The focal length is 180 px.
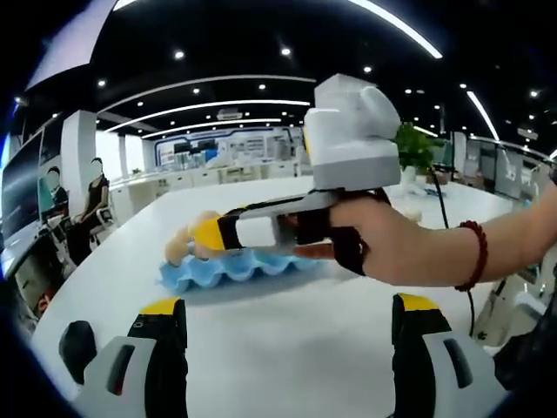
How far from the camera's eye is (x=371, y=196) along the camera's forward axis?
0.388 ft

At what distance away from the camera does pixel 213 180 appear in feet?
8.552

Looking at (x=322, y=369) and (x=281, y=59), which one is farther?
(x=281, y=59)

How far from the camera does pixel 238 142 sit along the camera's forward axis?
573.7cm

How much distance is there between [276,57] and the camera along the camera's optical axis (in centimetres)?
255.6

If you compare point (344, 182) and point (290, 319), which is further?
point (290, 319)

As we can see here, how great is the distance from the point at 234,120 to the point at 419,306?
6360 mm

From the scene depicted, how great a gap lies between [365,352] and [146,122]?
7.073 meters

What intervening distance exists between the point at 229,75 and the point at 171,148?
11.928 ft

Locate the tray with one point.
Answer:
[235,268]

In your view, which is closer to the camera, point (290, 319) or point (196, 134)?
point (290, 319)

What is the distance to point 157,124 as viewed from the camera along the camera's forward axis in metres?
4.777

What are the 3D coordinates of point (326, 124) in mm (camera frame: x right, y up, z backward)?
(28, 60, -113)

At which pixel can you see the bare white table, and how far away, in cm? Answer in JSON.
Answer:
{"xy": [287, 348], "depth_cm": 14.2}

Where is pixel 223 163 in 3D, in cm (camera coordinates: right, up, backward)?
(-105.2, 84.4, -293.7)

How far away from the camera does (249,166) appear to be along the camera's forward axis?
119.00 inches

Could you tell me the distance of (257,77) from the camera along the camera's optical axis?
3283 millimetres

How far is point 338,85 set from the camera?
292.4cm

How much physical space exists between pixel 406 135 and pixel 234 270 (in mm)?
861
